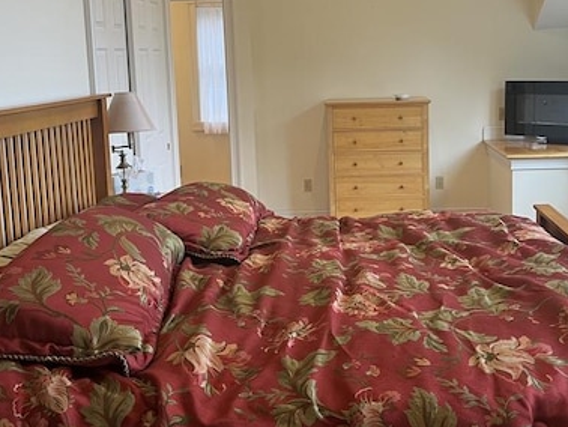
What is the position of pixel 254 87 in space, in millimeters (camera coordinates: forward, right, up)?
(5866, -243, 1043)

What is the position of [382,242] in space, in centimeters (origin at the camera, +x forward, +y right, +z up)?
(274, 38, -11)

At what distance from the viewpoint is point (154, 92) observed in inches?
185

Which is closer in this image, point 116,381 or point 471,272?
point 116,381

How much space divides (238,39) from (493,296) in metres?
3.91

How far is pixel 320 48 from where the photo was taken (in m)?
5.80

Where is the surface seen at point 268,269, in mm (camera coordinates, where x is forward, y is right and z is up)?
(2453, -52, -191)

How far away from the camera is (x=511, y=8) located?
5606mm

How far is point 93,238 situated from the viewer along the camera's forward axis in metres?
2.14

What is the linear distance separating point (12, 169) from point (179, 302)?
0.95 metres

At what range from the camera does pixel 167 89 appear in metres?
4.97

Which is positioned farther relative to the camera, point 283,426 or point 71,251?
point 71,251

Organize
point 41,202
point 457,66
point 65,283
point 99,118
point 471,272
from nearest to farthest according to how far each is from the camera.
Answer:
point 65,283
point 471,272
point 41,202
point 99,118
point 457,66

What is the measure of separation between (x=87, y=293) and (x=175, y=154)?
131 inches

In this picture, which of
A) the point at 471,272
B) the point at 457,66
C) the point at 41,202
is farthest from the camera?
the point at 457,66

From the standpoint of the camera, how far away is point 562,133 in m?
5.28

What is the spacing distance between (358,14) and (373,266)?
379 centimetres

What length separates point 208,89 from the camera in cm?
667

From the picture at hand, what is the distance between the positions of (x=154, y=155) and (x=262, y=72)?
1.59 m

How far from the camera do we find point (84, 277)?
194 centimetres

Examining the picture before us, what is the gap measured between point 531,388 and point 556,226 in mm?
1539

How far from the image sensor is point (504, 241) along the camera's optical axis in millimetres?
2602

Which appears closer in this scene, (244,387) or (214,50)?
(244,387)
